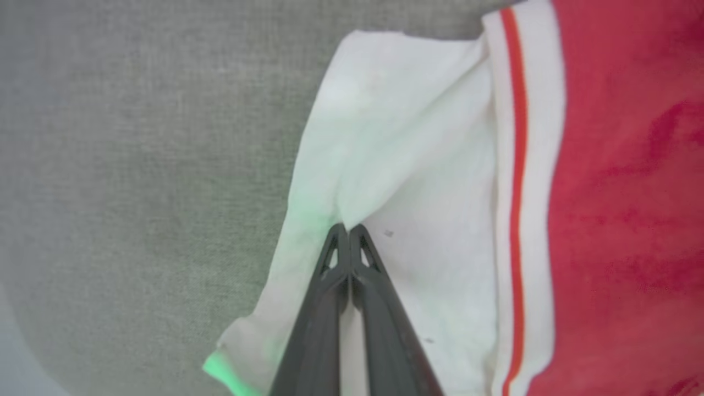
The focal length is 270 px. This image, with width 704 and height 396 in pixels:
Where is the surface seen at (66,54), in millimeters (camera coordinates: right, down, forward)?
(-183, -89, 161)

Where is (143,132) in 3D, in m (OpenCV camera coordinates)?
(-0.121, -0.035, 0.153)

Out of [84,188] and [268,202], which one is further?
[84,188]

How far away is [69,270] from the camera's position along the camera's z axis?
17.9cm

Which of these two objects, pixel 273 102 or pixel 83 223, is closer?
pixel 273 102

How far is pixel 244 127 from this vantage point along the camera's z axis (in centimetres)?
13.8

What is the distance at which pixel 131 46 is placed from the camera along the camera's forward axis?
0.494 feet

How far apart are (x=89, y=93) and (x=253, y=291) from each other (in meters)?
0.161

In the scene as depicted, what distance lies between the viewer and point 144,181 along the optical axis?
15.6 centimetres

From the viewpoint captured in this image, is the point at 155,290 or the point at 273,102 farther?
the point at 155,290

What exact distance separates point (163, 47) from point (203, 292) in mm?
141

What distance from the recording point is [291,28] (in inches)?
5.06

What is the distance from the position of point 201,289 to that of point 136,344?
2.92 inches

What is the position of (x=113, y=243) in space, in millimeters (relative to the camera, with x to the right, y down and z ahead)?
(-152, 32, 167)

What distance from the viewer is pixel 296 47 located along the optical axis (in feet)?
0.423

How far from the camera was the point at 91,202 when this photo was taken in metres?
0.169

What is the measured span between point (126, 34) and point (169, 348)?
0.638ft

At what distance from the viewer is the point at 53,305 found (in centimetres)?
18.6

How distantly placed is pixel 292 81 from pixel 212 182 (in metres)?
0.069

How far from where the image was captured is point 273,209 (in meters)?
0.140

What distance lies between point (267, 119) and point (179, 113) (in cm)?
5.4
